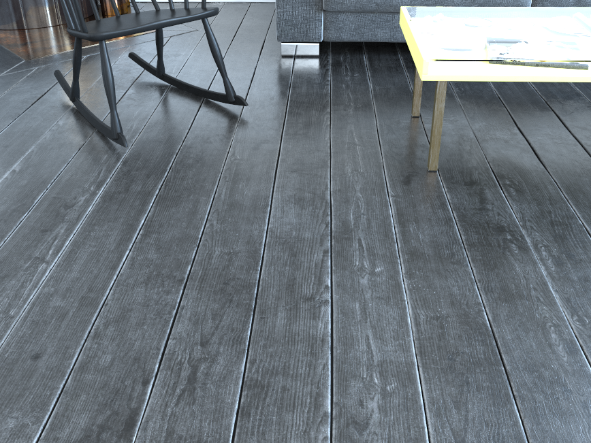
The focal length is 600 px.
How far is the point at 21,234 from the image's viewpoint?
5.40 feet

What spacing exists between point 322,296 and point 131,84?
63.0 inches

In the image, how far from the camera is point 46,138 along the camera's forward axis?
7.01 feet

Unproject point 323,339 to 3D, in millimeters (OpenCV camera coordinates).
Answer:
(60, 248, 1314)

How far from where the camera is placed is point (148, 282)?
58.2 inches

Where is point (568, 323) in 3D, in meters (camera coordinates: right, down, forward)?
(0.60, 0.22, 1.34)

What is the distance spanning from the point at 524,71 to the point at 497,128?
52cm

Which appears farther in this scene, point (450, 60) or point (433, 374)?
point (450, 60)

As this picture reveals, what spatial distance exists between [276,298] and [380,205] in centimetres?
49

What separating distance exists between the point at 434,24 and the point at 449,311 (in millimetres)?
9574

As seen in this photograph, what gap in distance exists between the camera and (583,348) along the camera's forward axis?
129cm

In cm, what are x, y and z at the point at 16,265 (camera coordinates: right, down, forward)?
(-70, 11, 153)

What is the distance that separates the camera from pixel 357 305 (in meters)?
1.40

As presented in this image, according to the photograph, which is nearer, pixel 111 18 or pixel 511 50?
pixel 111 18

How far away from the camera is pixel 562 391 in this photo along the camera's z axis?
1.19 metres

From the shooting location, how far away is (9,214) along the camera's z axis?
173 centimetres

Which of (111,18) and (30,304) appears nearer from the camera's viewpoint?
(30,304)

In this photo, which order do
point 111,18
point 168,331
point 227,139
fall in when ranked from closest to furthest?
point 168,331
point 227,139
point 111,18

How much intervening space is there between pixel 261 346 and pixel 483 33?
9688mm

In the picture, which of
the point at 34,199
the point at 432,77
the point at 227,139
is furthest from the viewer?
the point at 227,139

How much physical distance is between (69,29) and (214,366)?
1437mm

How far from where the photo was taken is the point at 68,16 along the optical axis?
2.07 metres

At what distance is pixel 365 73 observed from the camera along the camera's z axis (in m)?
2.67
